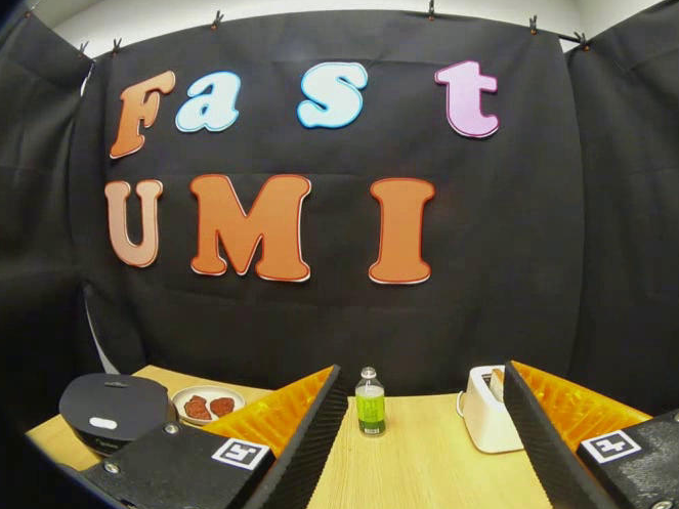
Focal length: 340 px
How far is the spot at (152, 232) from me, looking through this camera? approximately 97.9cm
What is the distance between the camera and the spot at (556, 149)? approximately 79.2cm
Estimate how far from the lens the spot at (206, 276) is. approximately 96.0cm
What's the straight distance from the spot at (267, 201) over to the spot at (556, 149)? approximately 89.0cm
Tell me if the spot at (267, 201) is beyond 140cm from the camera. no
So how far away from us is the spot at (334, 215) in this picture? approximately 88.8cm
